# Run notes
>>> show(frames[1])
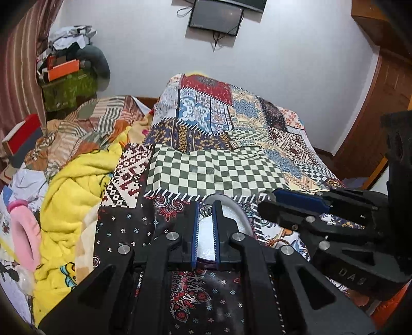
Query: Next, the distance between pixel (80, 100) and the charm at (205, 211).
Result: 1105 mm
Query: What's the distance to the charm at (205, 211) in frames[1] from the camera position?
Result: 203 mm
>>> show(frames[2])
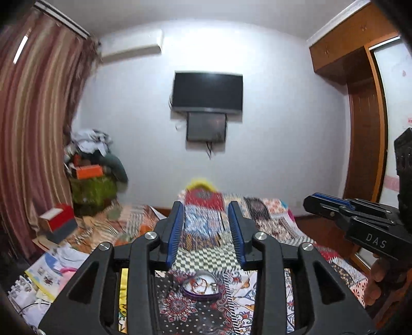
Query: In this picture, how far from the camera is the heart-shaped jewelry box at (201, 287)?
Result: 335 mm
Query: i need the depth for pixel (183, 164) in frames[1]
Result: 266 mm
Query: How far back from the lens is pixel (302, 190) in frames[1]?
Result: 286 mm
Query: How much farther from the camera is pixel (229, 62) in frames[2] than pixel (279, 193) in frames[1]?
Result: 1359 mm
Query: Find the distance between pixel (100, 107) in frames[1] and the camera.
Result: 715 mm
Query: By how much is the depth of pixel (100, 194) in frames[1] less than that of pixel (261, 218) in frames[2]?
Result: 606 mm
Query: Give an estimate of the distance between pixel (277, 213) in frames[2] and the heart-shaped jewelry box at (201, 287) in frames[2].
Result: 743 mm
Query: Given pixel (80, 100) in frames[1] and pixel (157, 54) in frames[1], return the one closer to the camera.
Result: Pixel (80, 100) in frames[1]
